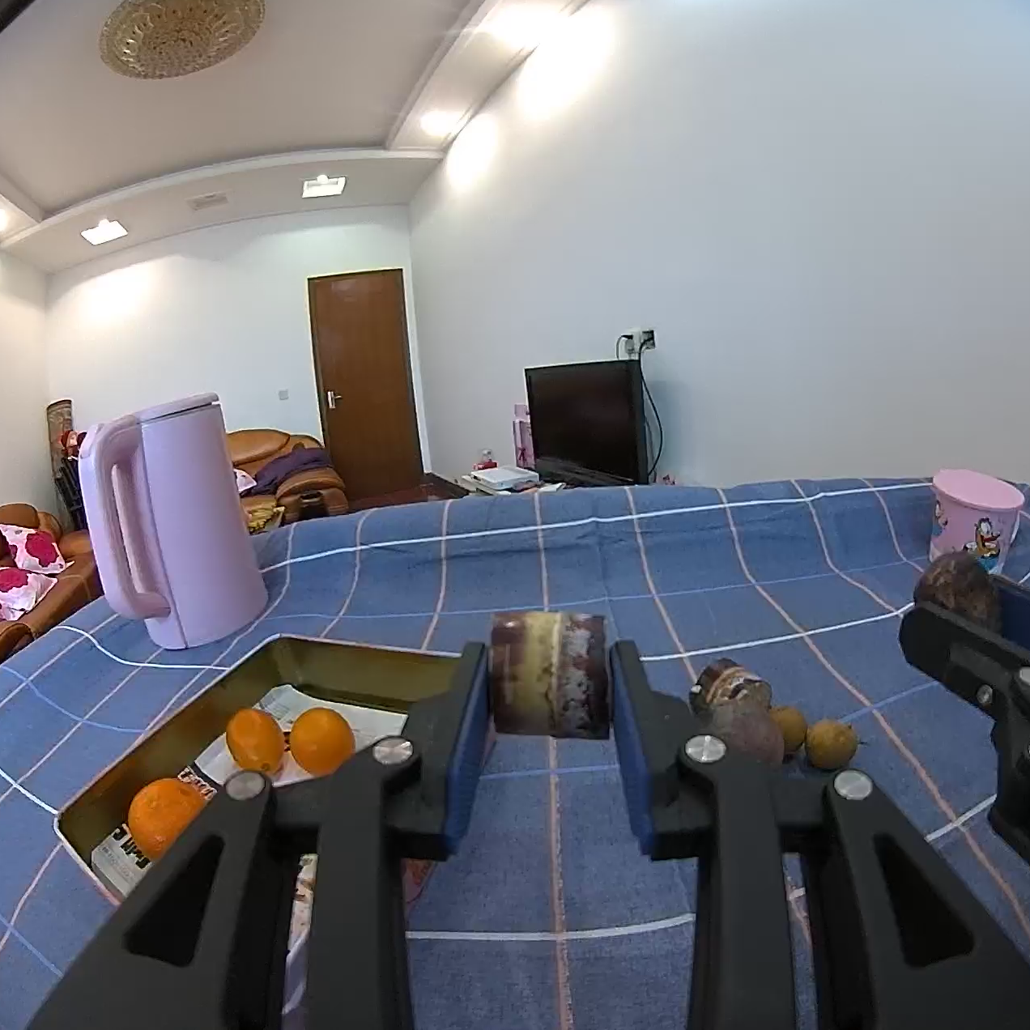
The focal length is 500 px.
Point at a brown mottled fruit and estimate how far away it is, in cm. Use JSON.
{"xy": [551, 674], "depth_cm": 10.9}
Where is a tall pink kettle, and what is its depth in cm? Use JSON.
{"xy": [169, 526], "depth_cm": 32.7}
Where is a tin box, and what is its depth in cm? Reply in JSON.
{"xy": [182, 717], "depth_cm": 19.7}
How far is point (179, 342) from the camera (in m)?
3.047
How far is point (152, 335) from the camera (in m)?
2.900
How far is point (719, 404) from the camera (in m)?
1.484
